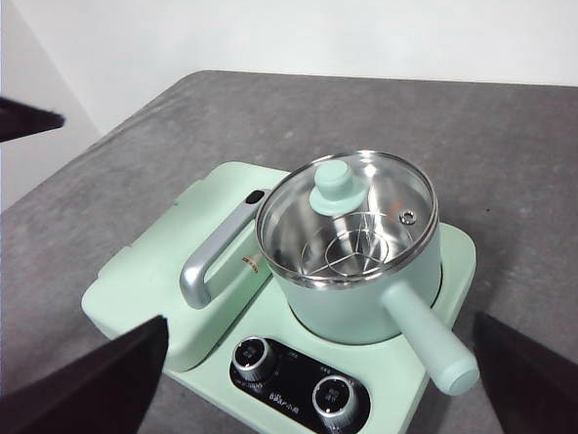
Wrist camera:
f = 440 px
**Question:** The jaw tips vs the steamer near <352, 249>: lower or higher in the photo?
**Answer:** lower

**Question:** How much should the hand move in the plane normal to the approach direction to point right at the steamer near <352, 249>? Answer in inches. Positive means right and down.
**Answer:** (1.1, 3.6)

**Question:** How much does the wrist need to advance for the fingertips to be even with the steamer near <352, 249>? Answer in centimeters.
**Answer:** 24.9

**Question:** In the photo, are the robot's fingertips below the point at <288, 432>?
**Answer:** no

